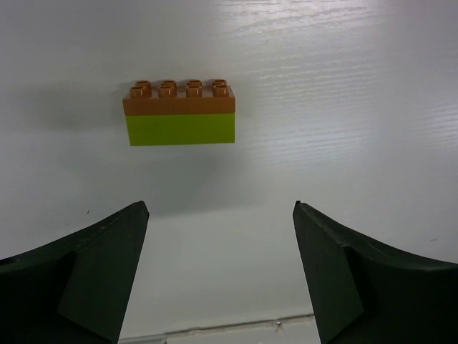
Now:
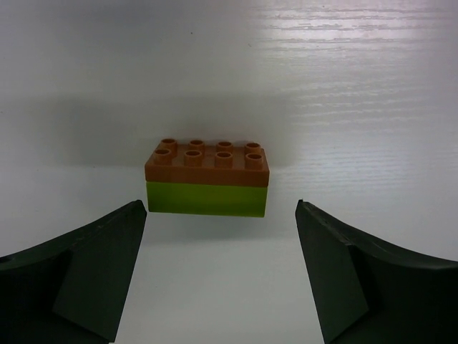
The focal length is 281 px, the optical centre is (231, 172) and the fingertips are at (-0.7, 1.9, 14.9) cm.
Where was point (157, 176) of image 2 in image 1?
[135, 110]
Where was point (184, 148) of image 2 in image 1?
[158, 87]
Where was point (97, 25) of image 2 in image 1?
out of view
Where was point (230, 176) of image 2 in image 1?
[201, 104]
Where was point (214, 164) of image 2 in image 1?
[186, 95]
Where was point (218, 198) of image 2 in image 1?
[192, 127]
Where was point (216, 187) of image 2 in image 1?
[189, 116]
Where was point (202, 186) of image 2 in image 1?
[176, 116]
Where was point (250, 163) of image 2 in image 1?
[217, 92]
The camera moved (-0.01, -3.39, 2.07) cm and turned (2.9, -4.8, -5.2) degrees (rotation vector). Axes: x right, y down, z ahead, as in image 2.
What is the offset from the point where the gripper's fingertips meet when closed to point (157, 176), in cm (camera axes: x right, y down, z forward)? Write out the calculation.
Same point in image 1: (135, 110)
Lens distortion: small
Without the rotation = (135, 110) rotated by (-2.9, 4.8, 5.2) degrees = (167, 119)
Shift in y = 119 - 176 = -57 px
Pixels from centre = 119 - 172 = -53 px
Depth = (focal length * move down - pixels from centre * move ahead) / shift = (281 * (-3.39) - (-53) * 2.07) / (-57) = (-952.59 - (-109.71)) / (-57) = -842.88 / (-57) = 14.8 cm
Right of the camera = (x - centre x) * depth / focal length = (157 - 231) * 14.8 / 281 = -3.9 cm
Down from the camera = (y - centre y) * depth / focal length = (176 - 172) * 14.8 / 281 = 0.2 cm
Offset = (right, down, depth) - fingertips = (-3.9, 0.2, 14.8) - (-0.7, 1.9, 14.9) = (-3.2, -1.7, -0.1) cm
Would the fingertips close on that exact spot? maybe
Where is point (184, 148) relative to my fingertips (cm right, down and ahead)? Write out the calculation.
Same point in image 1: (158, 87)
Lens distortion: small
Without the rotation = (158, 87) rotated by (-2.9, 4.8, 5.2) degrees = (191, 99)
Shift in y = 99 - 148 = -49 px
Pixels from centre = 99 - 172 = -73 px
Depth = (focal length * move down - pixels from centre * move ahead) / shift = (281 * (-3.39) - (-73) * 2.07) / (-49) = (-952.59 - (-151.11)) / (-49) = -801.48 / (-49) = 16.4 cm
Right of the camera = (x - centre x) * depth / focal length = (184 - 231) * 16.4 / 281 = -2.7 cm
Down from the camera = (y - centre y) * depth / focal length = (148 - 172) * 16.4 / 281 = -1.4 cm
Offset = (right, down, depth) - fingertips = (-2.7, -1.4, 16.4) - (-0.7, 1.9, 14.9) = (-2.0, -3.3, 1.5) cm
Would the fingertips close on that exact spot? no
